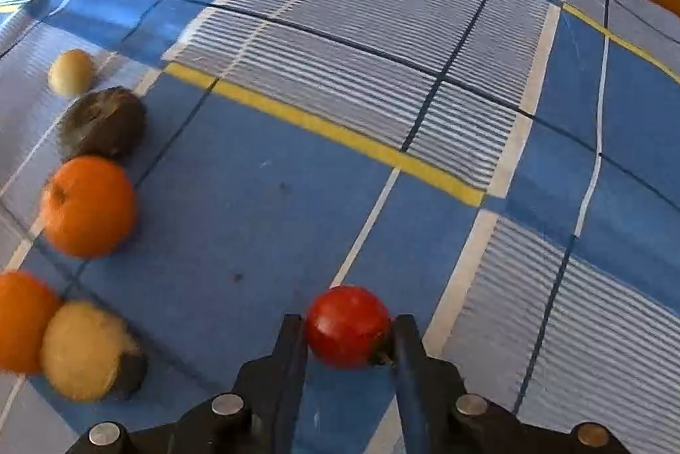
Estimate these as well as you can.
To grasp the small red fruit at <349, 324>, what opening width is needed?

0.9 inches

